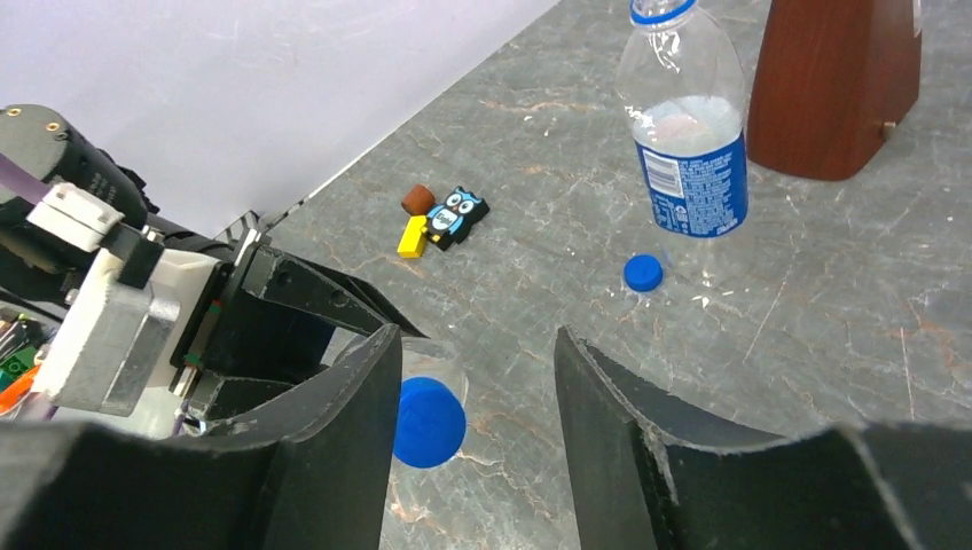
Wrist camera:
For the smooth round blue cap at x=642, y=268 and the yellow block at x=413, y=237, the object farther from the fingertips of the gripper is the yellow block.
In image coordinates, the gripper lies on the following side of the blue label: left.
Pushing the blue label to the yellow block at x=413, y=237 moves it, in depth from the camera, farther
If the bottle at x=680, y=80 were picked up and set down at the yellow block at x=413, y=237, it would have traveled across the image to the left.
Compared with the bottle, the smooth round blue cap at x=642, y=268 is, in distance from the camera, farther.
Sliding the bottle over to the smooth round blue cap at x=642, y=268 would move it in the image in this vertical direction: down.
